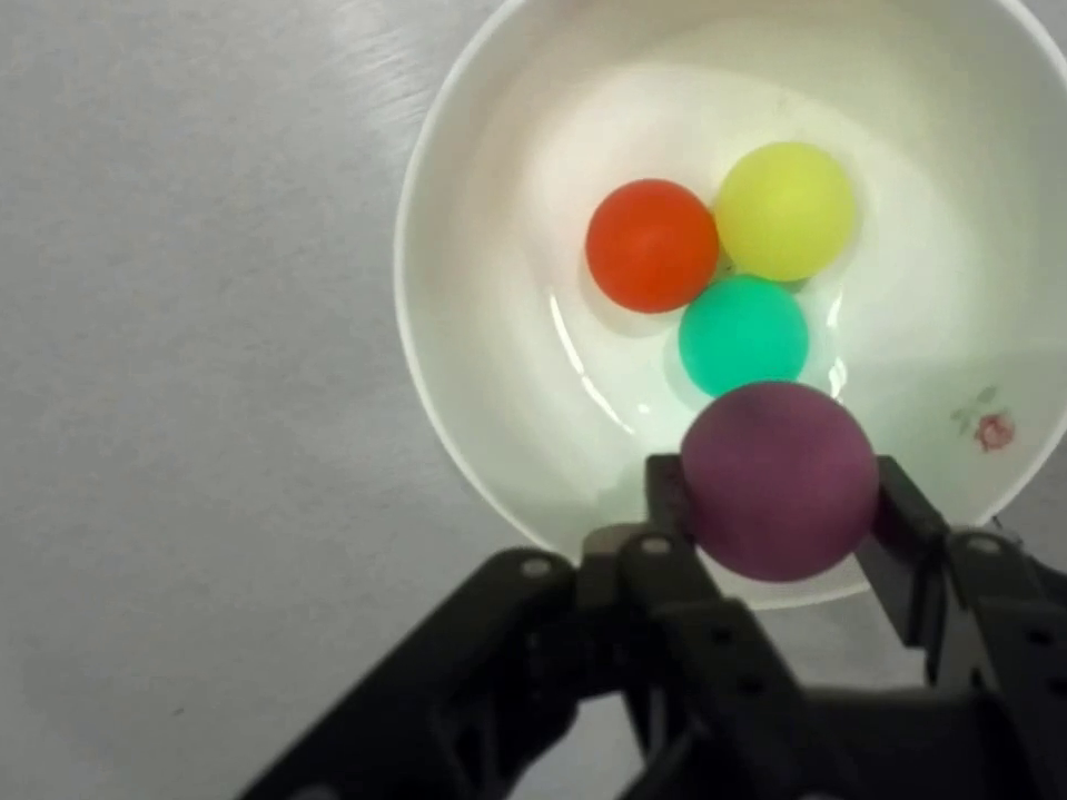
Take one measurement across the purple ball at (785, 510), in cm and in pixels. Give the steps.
Physical size ≈ 4.0 cm
Endpoints: (766, 383), (797, 581)
Apparent size = sqrt((797 - 766)^2 + (581 - 383)^2) = 200 px
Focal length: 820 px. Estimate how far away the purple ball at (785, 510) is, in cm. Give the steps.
Distance = focal length * physical size / apparent size = 820 * 4.0 / 200 = 16.4 cm
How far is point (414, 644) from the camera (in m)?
0.103
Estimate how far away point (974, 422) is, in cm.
23.1
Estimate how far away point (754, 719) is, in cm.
8.3
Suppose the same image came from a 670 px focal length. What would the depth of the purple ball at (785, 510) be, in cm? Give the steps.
Distance = focal length * physical size / apparent size = 670 * 4.0 / 200 = 13.4 cm
